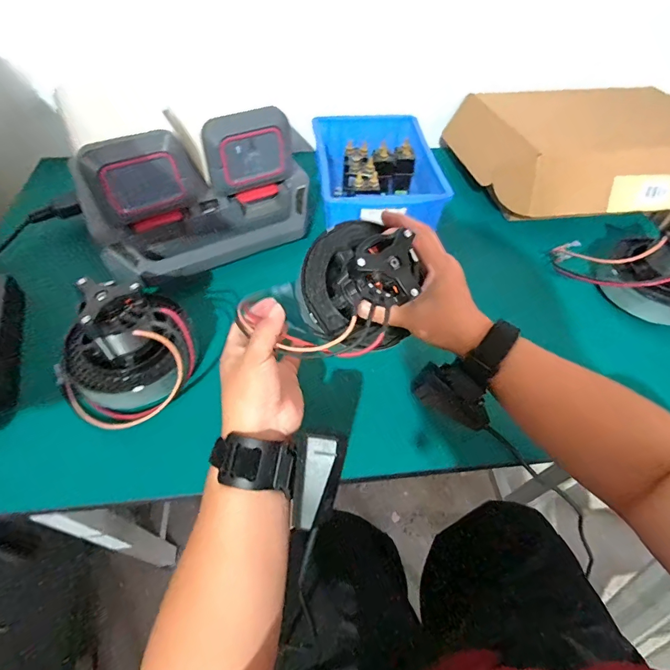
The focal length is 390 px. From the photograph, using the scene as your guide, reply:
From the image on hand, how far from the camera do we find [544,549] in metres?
0.576

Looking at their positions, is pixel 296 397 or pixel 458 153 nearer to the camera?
pixel 296 397

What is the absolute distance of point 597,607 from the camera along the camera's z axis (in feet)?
1.675

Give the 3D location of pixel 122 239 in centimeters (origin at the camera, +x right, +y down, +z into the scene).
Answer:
(-25.2, -11.3, 46.8)

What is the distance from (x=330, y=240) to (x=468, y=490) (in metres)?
0.936

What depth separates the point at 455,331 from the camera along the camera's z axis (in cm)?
33.5

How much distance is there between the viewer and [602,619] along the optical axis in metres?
0.499

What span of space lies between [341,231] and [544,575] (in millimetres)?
556

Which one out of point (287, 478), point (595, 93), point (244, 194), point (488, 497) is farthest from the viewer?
point (488, 497)

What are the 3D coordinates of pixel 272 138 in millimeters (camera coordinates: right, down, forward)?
(-76, -240, 482)

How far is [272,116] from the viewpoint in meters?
0.468

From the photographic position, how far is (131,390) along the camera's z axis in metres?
0.379

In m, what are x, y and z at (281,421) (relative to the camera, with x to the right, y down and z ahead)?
(-0.041, 0.067, 0.304)

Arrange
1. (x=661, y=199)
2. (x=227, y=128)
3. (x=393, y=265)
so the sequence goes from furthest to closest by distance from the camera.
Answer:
(x=661, y=199)
(x=227, y=128)
(x=393, y=265)

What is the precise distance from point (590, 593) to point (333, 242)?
56.8 centimetres

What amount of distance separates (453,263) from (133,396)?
32.3 centimetres

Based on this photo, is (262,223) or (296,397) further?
(262,223)

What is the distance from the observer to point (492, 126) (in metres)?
0.622

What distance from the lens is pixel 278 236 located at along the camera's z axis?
0.541 m

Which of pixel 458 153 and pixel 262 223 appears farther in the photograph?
pixel 458 153

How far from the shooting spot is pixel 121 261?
46.7 cm

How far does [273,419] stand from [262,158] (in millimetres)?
347

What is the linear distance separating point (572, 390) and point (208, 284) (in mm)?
425
